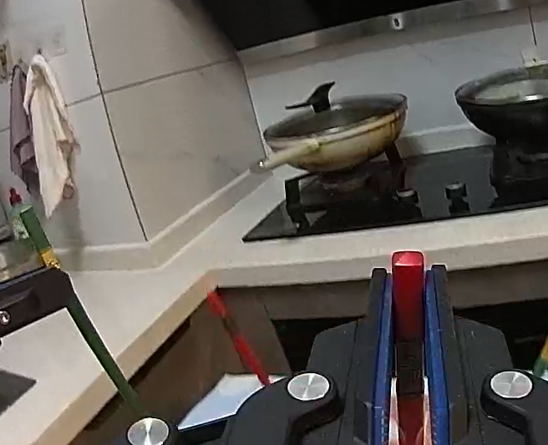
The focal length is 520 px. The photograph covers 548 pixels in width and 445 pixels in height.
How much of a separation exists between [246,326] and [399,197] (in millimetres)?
391

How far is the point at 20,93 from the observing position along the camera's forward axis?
99.5 cm

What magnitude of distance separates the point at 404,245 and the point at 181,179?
55.2 centimetres

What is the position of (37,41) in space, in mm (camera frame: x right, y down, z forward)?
(-524, -353, 974)

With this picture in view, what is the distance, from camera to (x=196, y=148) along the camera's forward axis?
1.216 m

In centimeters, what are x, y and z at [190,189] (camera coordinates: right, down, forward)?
(-19.4, -7.2, 117.9)

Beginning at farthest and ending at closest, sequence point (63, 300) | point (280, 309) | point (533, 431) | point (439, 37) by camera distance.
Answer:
point (439, 37)
point (280, 309)
point (63, 300)
point (533, 431)

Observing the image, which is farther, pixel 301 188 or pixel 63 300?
pixel 301 188

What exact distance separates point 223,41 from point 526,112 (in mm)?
836

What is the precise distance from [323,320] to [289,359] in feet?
0.459

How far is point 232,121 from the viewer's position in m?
1.369

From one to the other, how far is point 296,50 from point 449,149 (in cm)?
47.4

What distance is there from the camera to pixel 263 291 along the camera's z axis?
953 mm

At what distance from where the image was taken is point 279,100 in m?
1.425

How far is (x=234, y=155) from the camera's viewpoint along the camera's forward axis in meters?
1.364

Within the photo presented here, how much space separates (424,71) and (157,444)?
1.287 meters

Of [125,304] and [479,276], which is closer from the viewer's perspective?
[479,276]

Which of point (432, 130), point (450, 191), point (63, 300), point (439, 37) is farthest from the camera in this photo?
point (432, 130)

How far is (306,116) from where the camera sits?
1.089m

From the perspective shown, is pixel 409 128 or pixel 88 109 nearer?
pixel 88 109

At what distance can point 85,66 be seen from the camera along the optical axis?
939 millimetres

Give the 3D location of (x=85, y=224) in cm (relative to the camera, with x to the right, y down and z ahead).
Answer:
(-41.9, 1.3, 109.4)

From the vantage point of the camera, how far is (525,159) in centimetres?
92.7
